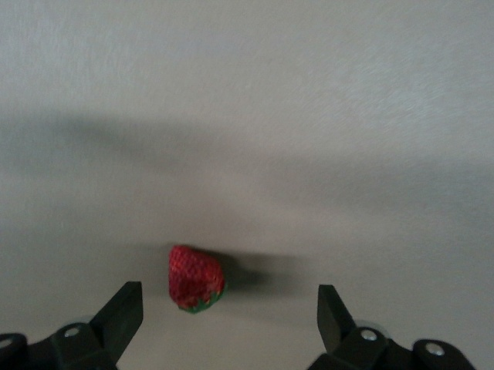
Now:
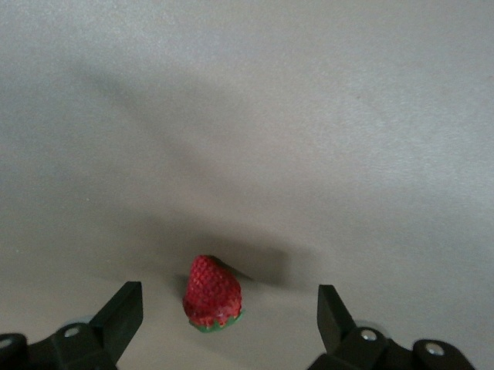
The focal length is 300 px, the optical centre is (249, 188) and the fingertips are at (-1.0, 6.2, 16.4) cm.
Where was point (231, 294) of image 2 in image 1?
[207, 271]
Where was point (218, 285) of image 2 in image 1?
[193, 267]
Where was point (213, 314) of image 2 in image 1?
[195, 294]
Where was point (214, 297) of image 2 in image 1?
[191, 278]
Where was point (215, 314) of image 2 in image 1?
[197, 292]
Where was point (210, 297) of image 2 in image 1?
[188, 279]
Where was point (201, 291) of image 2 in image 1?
[179, 276]
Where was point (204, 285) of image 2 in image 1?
[181, 270]
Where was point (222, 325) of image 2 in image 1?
[207, 302]
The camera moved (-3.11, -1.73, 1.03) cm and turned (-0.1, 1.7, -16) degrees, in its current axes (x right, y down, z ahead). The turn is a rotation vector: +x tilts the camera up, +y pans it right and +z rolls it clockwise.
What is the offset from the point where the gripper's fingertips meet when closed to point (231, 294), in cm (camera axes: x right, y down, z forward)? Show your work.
Match in image 1: (207, 271)
Lens distortion: small
Without the rotation = (207, 271) rotated by (0.1, -1.7, 16) degrees = (177, 255)
Parallax in x = 177 − 231 = -54 px
Pixels from centre = 177 − 249 = -72 px
Depth = (focal length × move right − pixels from centre × move ahead) / parallax = (300 × (-3.11) − (-72) × 1.03) / (-54) = (-933 − (-74.16)) / (-54) = -858.84 / (-54) = 15.9 cm
Right of the camera = (x − centre x) × depth / focal length = (231 − 249) × 15.9 / 300 = -1.0 cm
Down from the camera = (y − centre y) × depth / focal length = (294 − 188) × 15.9 / 300 = 5.6 cm
Offset = (right, down, depth) − fingertips = (-1.0, 5.6, 15.9) − (-1.0, 6.2, 16.4) = (0.0, -0.6, -0.5) cm
Between the fingers? yes
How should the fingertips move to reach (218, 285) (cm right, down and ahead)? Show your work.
Match in image 1: (193, 267)
Lens distortion: small
Without the rotation = (193, 267) rotated by (0.1, -1.7, 16) degrees = (164, 247)
Parallax in x = 164 − 218 = -54 px
Pixels from centre = 164 − 249 = -85 px
Depth = (focal length × move right − pixels from centre × move ahead) / parallax = (300 × (-3.11) − (-85) × 1.03) / (-54) = (-933 − (-87.55)) / (-54) = -845.45 / (-54) = 15.7 cm
Right of the camera = (x − centre x) × depth / focal length = (218 − 249) × 15.7 / 300 = -1.6 cm
Down from the camera = (y − centre y) × depth / focal length = (285 − 188) × 15.7 / 300 = 5.1 cm
Offset = (right, down, depth) − fingertips = (-1.6, 5.1, 15.7) − (-1.0, 6.2, 16.4) = (-0.6, -1.1, -0.7) cm
Between the fingers? maybe
